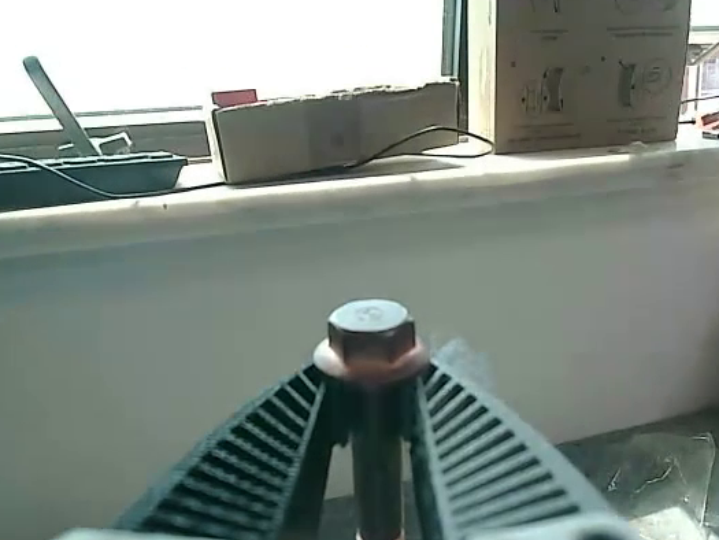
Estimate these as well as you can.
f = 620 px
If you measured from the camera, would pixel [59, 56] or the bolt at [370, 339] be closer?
the bolt at [370, 339]
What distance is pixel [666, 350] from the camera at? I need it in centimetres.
58.6 centimetres
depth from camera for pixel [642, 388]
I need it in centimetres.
58.9 centimetres
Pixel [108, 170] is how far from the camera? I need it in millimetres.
406 millimetres
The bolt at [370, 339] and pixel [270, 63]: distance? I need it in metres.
0.715 metres
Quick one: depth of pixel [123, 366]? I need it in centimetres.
46.0 centimetres
